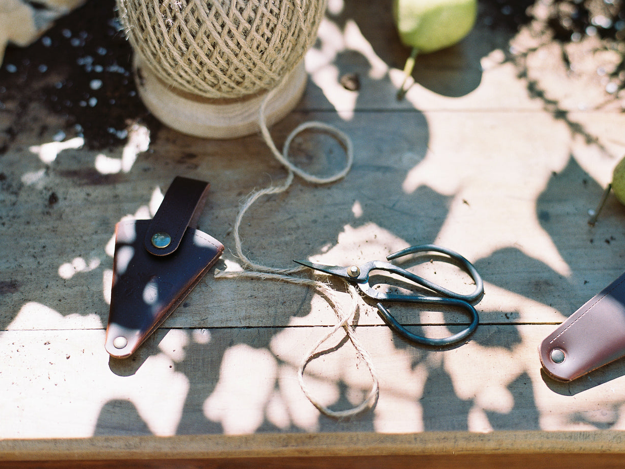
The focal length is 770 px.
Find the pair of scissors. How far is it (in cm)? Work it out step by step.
Location: (386, 297)
Edges: (295, 260), (474, 308)
Size in pixels = √((474 - 295)² + (308 - 260)²) = 185 px
True size ≈ 10.3 cm
Distance = focal length · true size / size in pixels = 770 · 10.3 / 185 = 42.9 cm
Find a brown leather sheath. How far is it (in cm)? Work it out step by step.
Location: (157, 265)
Edges: (112, 355), (198, 181)
Size in pixels = √((198 - 112)² + (355 - 181)²) = 194 px
True size ≈ 10.7 cm
Distance = focal length · true size / size in pixels = 770 · 10.7 / 194 = 42.5 cm
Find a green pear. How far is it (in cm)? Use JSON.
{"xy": [433, 11], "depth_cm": 49.4}
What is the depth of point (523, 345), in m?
0.421
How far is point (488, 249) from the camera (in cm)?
45.1
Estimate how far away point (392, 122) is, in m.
0.500
